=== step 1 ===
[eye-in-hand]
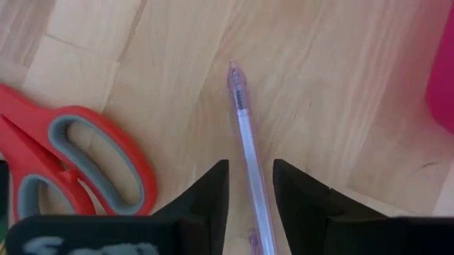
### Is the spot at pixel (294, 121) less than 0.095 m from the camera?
No

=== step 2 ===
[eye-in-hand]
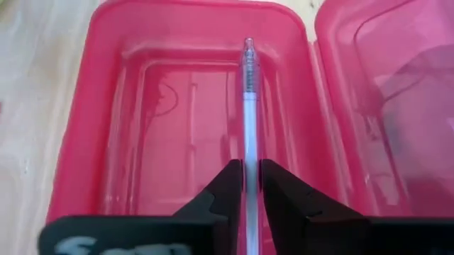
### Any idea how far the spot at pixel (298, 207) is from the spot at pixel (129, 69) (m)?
Roughly 0.159 m

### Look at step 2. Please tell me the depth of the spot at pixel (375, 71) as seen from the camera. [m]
Roughly 0.164 m

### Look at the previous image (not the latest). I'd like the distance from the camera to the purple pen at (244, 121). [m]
Roughly 0.124 m

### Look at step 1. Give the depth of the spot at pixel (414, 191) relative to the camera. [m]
Roughly 0.122 m

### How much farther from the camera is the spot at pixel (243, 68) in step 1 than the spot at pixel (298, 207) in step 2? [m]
0.061 m

